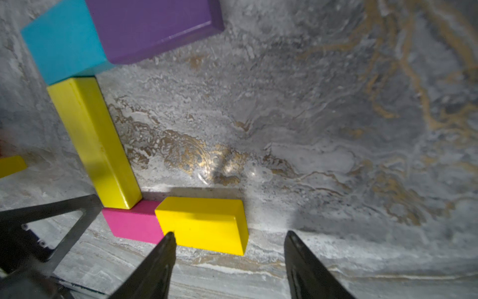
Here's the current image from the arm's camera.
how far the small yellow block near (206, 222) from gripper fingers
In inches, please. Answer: 0.8 in
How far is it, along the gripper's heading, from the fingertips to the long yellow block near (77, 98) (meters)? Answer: 0.043 m
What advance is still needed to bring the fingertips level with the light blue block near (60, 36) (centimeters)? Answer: 4.5 cm
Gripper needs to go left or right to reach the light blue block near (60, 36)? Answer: left
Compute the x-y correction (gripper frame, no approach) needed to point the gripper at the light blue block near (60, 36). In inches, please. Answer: 3.8 in to the left, 3.8 in up
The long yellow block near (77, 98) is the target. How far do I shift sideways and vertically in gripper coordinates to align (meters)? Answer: 0.099 m to the left, 0.066 m up
